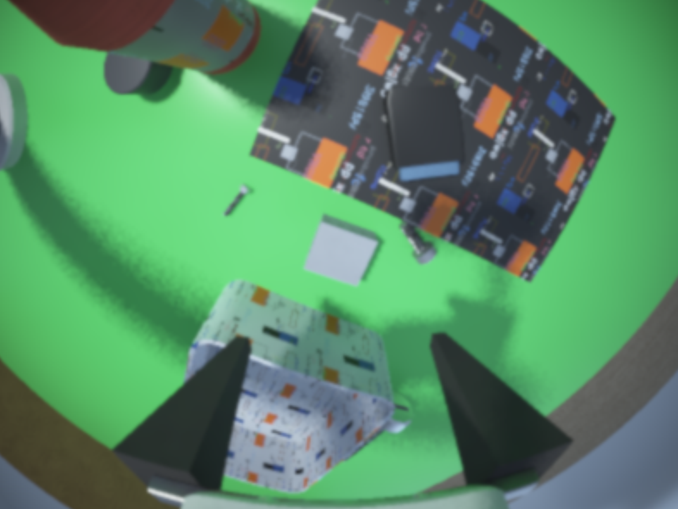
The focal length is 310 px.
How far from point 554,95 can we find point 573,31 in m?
0.07

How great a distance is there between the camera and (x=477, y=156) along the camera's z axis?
0.15 meters

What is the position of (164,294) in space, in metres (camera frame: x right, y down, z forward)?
(-0.135, 0.032, 0.212)

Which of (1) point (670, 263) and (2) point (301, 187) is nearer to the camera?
(2) point (301, 187)

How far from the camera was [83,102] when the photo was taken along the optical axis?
14.7cm

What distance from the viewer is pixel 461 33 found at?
0.12 m

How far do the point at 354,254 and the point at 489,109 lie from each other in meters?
0.11

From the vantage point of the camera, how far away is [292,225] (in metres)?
0.19

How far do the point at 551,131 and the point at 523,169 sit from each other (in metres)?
0.03

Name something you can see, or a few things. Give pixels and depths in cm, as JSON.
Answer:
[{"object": "bolt", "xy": [421, 249], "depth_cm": 18.4}, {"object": "plug", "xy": [425, 130], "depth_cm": 13.6}, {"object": "block", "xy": [340, 249], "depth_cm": 17.7}, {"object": "cylinder", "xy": [133, 75], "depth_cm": 12.2}, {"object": "bottle", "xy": [130, 7], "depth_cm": 4.8}, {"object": "bin", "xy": [288, 408], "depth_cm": 26.3}]

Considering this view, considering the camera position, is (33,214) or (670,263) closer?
(33,214)

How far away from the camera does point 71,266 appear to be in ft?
0.67

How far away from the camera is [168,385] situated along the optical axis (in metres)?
0.26

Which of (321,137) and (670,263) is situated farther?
(670,263)

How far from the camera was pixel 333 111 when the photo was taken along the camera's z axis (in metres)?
0.14

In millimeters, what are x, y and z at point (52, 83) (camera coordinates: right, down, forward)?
(-221, -128, 136)

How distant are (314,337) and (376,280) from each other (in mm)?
56

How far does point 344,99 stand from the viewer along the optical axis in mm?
138
